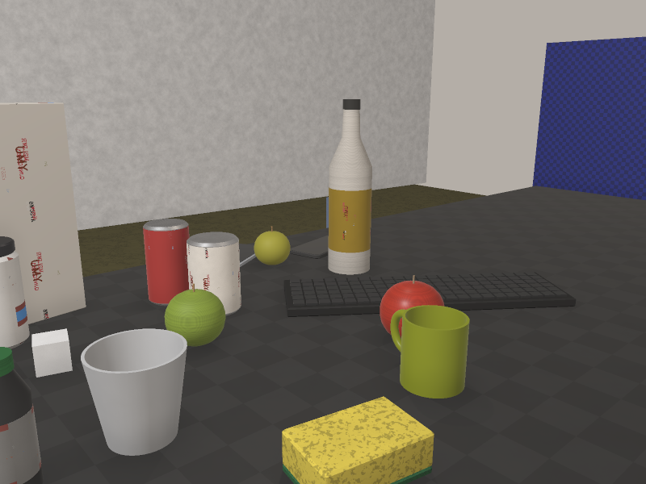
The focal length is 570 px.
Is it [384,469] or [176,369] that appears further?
[176,369]

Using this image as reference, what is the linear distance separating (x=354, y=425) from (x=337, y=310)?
341mm

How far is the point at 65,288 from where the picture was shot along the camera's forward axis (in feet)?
2.676

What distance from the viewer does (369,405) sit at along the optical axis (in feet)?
1.680

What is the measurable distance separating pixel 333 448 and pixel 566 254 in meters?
0.847

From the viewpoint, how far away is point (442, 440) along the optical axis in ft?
1.730

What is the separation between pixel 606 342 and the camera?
0.735 metres

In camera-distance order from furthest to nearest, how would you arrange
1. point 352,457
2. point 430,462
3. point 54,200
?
1. point 54,200
2. point 430,462
3. point 352,457

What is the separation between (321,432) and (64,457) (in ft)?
0.758

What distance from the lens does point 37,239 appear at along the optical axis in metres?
0.774

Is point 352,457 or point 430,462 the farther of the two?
point 430,462

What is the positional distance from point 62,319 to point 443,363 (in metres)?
0.537

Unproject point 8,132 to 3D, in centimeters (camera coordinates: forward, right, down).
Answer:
(72.2, -40.1, -13.9)

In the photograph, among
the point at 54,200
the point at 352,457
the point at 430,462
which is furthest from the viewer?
the point at 54,200

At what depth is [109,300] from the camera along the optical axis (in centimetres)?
87.5

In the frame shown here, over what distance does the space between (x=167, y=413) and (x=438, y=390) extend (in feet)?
0.902

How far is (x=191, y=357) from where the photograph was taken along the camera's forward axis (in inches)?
27.09

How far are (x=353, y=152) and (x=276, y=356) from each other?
41.3 cm

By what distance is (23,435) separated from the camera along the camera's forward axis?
0.439 meters

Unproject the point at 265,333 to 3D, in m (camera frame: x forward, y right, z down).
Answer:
(0.758, -0.077, 0.122)

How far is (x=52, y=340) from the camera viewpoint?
64.5 cm

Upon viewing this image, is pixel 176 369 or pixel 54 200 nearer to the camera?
pixel 176 369

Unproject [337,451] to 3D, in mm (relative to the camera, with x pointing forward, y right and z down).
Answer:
(446, 12, 165)
